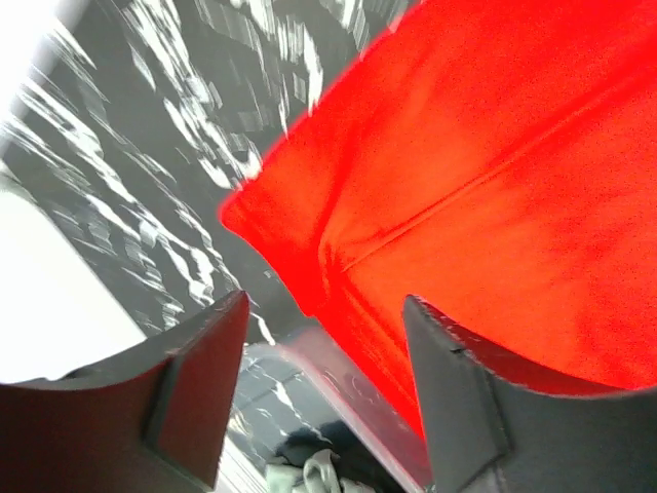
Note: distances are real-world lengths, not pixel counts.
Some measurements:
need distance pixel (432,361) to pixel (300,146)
22.3 centimetres.
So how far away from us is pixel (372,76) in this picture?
26.6 centimetres.
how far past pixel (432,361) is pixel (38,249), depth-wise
32.4 centimetres.
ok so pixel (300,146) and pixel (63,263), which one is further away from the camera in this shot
Pixel (63,263).
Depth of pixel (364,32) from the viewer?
25.8 centimetres.
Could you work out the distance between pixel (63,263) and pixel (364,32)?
39.1 centimetres.
